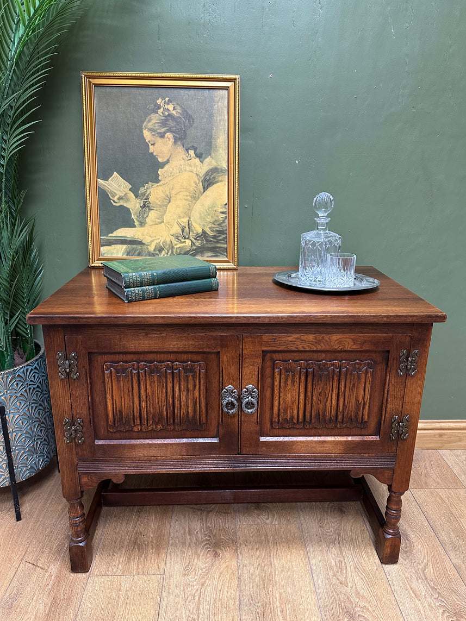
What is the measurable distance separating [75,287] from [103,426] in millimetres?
484

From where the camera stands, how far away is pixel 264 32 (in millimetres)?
1676

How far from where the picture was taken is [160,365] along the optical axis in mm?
1362

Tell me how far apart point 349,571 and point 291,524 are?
27cm

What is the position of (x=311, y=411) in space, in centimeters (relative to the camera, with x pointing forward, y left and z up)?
(143, -25, -32)

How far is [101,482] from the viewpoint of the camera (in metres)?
1.86

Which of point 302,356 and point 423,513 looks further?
point 423,513

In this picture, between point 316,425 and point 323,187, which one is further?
point 323,187

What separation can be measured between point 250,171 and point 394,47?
2.36 feet

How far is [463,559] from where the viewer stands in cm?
158

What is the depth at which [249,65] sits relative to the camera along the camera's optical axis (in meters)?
1.70

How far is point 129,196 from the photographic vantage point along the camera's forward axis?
176 centimetres

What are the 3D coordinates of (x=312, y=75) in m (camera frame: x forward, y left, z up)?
(1.72, -0.31, 0.91)

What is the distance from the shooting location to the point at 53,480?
1.94m

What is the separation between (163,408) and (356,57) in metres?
1.49

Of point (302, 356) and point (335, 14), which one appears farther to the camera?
point (335, 14)

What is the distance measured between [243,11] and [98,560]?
2.04m

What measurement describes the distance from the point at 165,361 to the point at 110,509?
2.66 feet

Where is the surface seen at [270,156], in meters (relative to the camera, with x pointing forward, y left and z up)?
(1.79, -0.15, 0.62)

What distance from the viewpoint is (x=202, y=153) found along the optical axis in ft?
5.71

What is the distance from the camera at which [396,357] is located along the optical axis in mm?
1377
